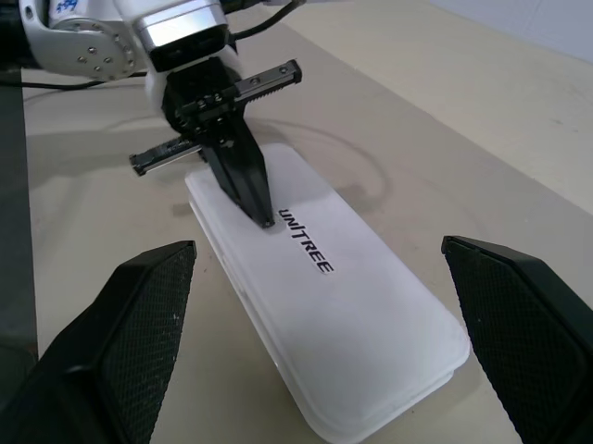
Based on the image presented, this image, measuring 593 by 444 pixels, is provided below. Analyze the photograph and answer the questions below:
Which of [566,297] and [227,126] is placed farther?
[227,126]

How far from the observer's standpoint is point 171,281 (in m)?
0.084

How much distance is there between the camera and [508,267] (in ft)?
0.240

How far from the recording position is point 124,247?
238mm

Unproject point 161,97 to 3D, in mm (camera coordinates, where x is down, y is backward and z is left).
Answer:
(-75, -220, 78)

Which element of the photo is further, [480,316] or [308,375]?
[308,375]

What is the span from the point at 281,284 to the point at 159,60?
0.137m

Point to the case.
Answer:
(361,343)

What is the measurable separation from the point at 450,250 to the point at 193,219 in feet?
0.632

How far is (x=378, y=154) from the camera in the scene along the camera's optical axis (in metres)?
0.331

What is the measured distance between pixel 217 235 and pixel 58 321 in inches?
3.86

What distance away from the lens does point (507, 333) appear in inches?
2.86

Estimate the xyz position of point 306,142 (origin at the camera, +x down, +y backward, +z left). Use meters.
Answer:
(-0.071, -0.333, -0.014)

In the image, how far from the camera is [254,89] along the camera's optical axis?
0.707 ft

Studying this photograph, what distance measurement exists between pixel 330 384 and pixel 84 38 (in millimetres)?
254

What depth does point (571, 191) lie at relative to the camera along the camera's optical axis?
315 mm

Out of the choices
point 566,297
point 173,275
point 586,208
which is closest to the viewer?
point 566,297

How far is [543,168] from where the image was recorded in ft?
1.111
